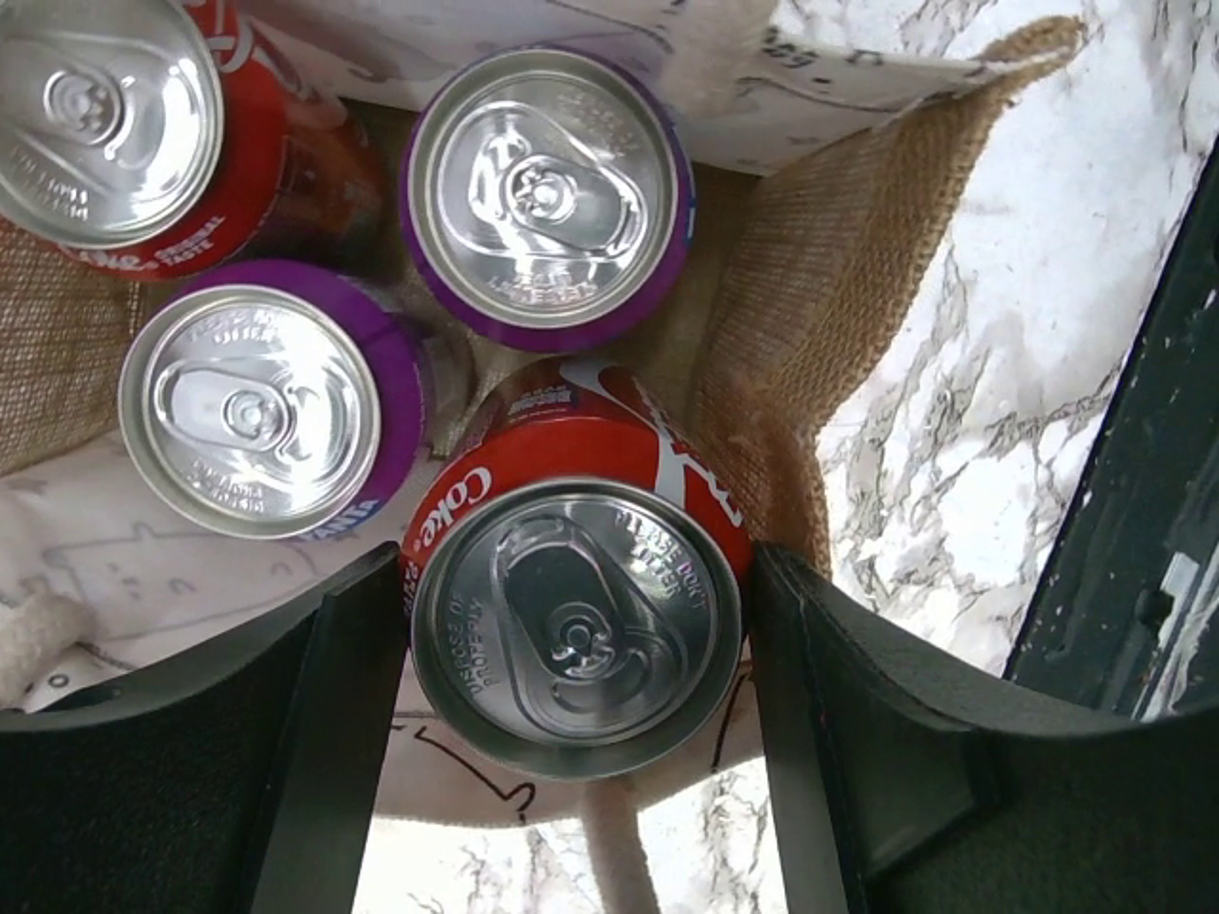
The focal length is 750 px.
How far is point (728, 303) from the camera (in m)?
0.24
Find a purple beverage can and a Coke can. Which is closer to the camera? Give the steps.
Purple beverage can: at (280, 398), depth ~ 15.5 cm
Coke can: at (578, 551), depth ~ 11.7 cm
Compare the depths: 11.7 < 15.5
Closer: Coke can
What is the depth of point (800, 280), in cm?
17.0
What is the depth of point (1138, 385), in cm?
28.8
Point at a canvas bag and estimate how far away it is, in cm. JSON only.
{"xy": [810, 256], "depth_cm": 16.8}
